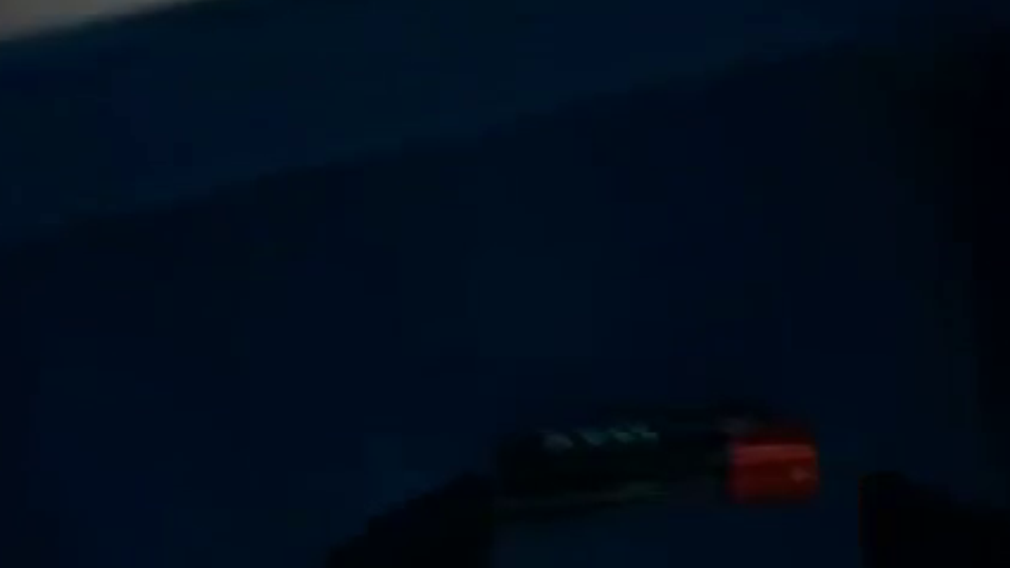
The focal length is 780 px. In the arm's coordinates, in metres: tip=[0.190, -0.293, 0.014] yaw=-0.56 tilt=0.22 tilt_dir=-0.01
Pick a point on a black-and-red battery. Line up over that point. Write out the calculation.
Black-and-red battery: at (630, 459)
Where the gripper would land: (634, 445)
Offset right in the picture ≈ -0.001 m
Offset up in the picture ≈ -0.003 m
Picture right, in the arm's axes = (cos(yaw), sin(yaw)) = (cos(-0.56), sin(-0.56)) = (0.847, -0.531)
Picture up, in the arm's axes = (-sin(yaw), cos(yaw)) = (0.531, 0.847)
Move = offset right × picture right + offset up × picture up = -0.001 × (0.847, -0.531) + (-0.003) × (0.531, 0.847) = (-0.002, -0.002) m
Target = tip + move = (0.190, -0.293) + (-0.002, -0.002) = (0.188, -0.295) m
Distance to move = √((-0.002)² + (-0.002)²) = 0.003 m
Lined up already (within 0.02 m)? 0.003 < 0.02, so yes
